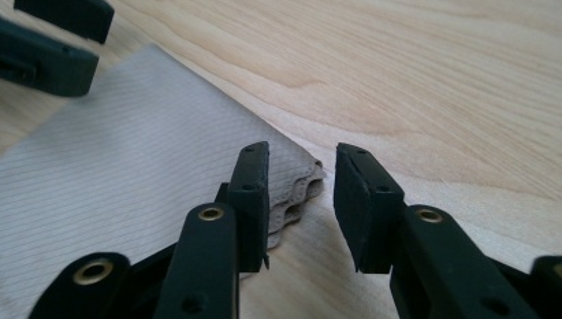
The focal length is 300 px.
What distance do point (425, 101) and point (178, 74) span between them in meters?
0.13

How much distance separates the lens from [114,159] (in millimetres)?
142

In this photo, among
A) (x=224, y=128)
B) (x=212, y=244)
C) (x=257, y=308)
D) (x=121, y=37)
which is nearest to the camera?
(x=212, y=244)

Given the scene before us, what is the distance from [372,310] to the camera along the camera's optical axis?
104 mm

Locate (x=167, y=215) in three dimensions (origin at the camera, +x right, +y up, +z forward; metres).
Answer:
(-0.044, -0.022, 0.113)

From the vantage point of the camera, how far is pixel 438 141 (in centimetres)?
13.4

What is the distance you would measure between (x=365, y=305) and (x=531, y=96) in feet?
0.42

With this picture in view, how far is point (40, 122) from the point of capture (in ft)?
0.52

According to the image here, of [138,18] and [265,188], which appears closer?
[265,188]

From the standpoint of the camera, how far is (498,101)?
14.2cm

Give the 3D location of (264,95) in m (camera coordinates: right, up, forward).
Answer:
(-0.009, 0.034, 0.155)

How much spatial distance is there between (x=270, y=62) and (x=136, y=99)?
0.245 ft

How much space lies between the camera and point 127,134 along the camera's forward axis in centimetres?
14.7

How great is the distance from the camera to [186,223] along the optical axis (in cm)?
6.7

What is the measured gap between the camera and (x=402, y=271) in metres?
0.07

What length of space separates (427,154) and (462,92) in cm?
4.2

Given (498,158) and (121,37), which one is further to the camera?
(121,37)

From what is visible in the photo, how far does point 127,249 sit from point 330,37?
0.488 feet

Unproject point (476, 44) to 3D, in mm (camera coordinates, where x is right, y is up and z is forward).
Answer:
(106, 63, 161)

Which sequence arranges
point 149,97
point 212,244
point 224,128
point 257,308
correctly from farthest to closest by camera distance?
1. point 149,97
2. point 224,128
3. point 257,308
4. point 212,244

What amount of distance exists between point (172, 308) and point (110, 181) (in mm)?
110

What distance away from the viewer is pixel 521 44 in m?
0.16

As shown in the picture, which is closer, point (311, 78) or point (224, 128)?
point (224, 128)
